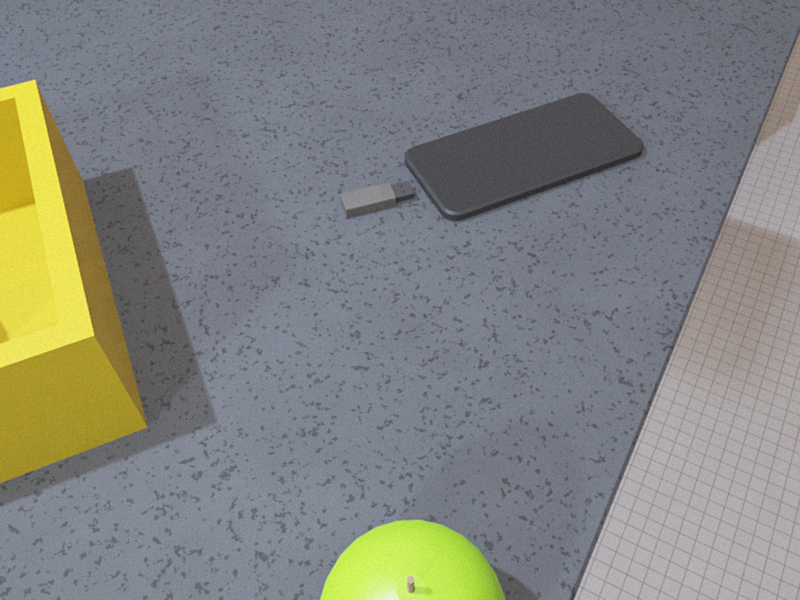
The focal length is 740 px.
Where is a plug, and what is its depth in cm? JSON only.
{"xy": [375, 198], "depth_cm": 44.5}
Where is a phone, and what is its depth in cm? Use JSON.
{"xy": [520, 155], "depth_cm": 46.7}
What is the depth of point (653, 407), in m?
1.363
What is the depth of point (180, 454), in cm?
34.9
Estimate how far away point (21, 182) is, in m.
0.446
